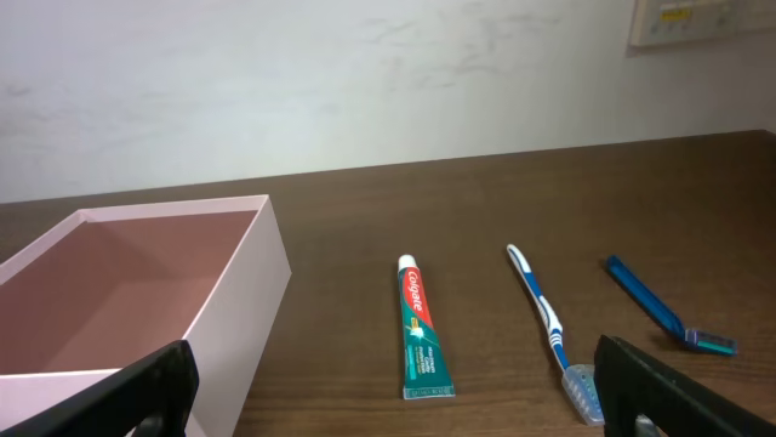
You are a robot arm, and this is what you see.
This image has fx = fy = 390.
Please report the distance between the lens and the toothbrush. Give it in inches. Just the number. Answer: 11.7
tcp to the blue razor along the approach axis, how far
Give it in inches. Just the number. Answer: 6.9
Which way to the blue razor from the tool tip, left or right? Answer: right
How far should the hand move laterally to line up with the toothbrush? Give it in inches. Just the number. Use signs: + is right. Answer: 4.8
does the gripper's pointing line pass within 2 in of the toothpaste tube Answer: No.
